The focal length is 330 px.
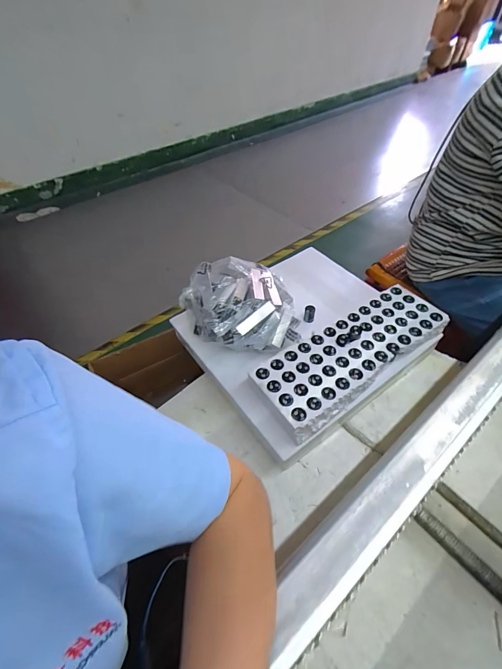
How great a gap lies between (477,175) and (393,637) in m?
0.821

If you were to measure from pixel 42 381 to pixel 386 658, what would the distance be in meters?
0.415

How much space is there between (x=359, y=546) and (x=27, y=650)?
24.4 cm

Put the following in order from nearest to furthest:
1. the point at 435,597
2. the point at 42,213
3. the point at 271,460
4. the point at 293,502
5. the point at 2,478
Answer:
the point at 2,478 < the point at 435,597 < the point at 293,502 < the point at 271,460 < the point at 42,213

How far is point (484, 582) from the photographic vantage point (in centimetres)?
33.9

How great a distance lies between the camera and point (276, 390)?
0.552 m

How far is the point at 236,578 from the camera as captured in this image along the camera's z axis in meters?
0.234

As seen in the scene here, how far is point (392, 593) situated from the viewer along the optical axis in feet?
1.175

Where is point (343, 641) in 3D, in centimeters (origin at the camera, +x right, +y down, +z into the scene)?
(9.3, 31.0, 33.4)

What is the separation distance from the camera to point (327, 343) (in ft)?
2.021

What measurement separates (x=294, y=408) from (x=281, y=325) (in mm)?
169

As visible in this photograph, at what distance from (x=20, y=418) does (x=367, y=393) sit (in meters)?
0.556

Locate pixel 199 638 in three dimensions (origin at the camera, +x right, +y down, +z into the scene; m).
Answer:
(-0.033, 0.197, 0.214)

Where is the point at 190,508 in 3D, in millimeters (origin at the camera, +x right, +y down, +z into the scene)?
(-44, 126, 240)

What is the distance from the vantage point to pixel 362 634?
338 millimetres

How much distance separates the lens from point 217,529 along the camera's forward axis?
10.18 inches

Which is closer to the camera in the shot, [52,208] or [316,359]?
[316,359]

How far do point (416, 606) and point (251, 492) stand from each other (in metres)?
0.244

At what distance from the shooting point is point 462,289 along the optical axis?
81.4 cm

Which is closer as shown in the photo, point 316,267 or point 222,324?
point 222,324

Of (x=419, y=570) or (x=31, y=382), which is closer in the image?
(x=31, y=382)

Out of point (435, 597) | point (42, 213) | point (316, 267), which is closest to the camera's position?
point (435, 597)

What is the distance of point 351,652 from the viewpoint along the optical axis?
0.329m
